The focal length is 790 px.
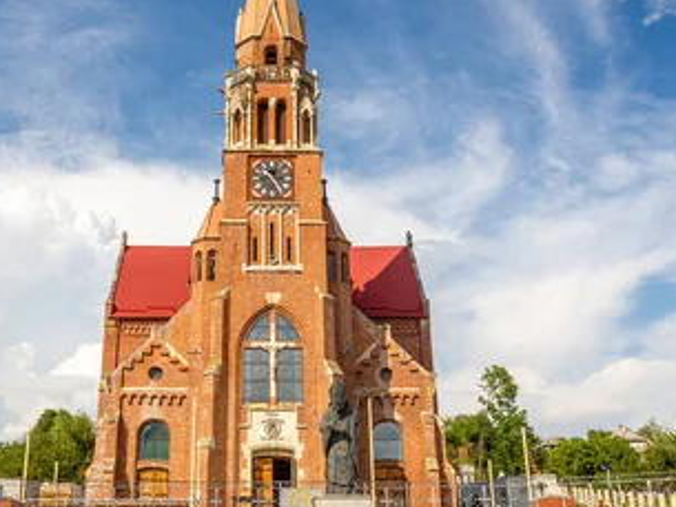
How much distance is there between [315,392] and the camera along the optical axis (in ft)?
118

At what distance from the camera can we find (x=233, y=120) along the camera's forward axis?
41.1 meters

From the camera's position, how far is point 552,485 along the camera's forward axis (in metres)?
29.7

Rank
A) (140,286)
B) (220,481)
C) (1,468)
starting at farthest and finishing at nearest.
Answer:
1. (1,468)
2. (140,286)
3. (220,481)

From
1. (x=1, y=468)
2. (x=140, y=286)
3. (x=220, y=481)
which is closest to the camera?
(x=220, y=481)

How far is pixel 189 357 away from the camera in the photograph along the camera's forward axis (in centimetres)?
3708

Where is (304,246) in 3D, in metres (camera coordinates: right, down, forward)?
(-1.69, -0.33, 38.33)

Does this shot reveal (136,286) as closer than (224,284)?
No

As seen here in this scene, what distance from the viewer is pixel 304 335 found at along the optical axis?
37.1 m

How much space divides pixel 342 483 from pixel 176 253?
2124cm

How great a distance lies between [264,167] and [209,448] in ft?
46.7

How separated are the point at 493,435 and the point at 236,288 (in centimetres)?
3317

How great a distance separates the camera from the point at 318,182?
130ft

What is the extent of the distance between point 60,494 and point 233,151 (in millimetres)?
18254

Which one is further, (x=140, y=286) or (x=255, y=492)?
(x=140, y=286)

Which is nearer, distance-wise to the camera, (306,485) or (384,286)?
(306,485)

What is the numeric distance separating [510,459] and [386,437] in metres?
25.6

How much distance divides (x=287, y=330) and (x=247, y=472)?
21.7 ft

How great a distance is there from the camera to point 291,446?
35.4 m

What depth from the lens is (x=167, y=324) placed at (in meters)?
38.9

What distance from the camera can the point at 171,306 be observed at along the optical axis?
142ft

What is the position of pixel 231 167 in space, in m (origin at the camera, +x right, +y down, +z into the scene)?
(-5.45, -4.38, 39.45)

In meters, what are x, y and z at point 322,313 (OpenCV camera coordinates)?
(-0.80, 2.78, 37.04)
